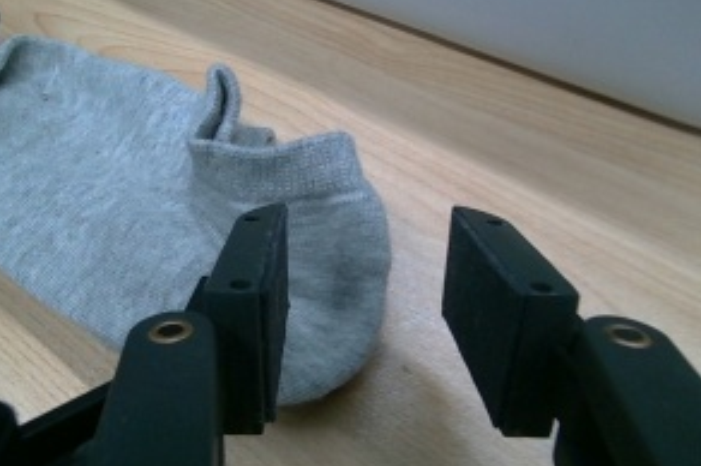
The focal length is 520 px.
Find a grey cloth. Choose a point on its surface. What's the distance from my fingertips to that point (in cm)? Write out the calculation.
Where the fingertips would meet: pixel (366, 260), depth ≈ 11.2 cm
Grey cloth: pixel (94, 176), depth ≈ 15.2 cm
Forward = object depth - fingertip depth = 15.2 - 11.2 = 4.0 cm
Right of the fingertips ≈ -7.6 cm
Down from the fingertips ≈ -2.2 cm
Total distance = √(forward² + right² + down²) = √(4.0² + (-7.6)² + (-2.2)²) = 8.9 cm
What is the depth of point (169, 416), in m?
0.054
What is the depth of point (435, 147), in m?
0.161
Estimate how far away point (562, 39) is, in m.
0.157
